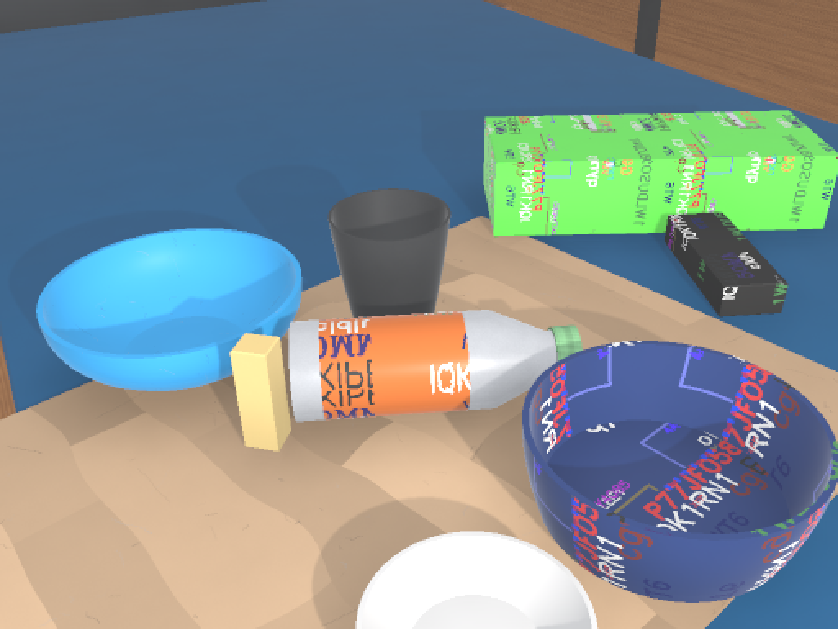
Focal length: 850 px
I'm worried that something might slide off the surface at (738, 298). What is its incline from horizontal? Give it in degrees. Around 90 degrees.
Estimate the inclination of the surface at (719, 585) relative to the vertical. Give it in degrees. Around 15 degrees.
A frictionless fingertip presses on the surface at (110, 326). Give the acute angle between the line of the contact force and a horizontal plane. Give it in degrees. Around 56 degrees.
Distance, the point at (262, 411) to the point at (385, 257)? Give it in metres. Around 0.10 m.
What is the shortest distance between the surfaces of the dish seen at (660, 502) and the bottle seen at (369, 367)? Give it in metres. Around 0.01 m.
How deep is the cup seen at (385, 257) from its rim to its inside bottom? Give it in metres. Around 0.08 m.
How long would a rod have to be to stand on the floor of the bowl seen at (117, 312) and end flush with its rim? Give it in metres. Around 0.04 m.
